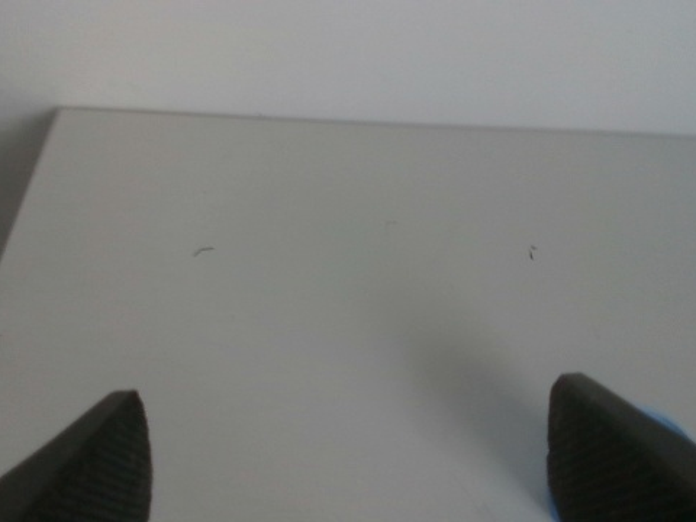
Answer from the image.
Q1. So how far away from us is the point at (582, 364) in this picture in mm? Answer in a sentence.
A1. From the viewpoint of this photo, the point at (582, 364) is 461 millimeters away.

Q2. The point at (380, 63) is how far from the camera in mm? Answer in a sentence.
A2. The image puts the point at (380, 63) at a depth of 538 millimeters.

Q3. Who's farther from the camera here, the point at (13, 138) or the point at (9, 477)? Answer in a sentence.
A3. Out of the point at (13, 138) and the point at (9, 477), the one further from the camera is the point at (13, 138).

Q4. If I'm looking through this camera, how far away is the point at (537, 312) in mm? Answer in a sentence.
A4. Measured from the camera, the point at (537, 312) is 486 millimeters away.

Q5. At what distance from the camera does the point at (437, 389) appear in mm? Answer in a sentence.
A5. Along the camera's viewing axis, the point at (437, 389) is 442 millimeters out.

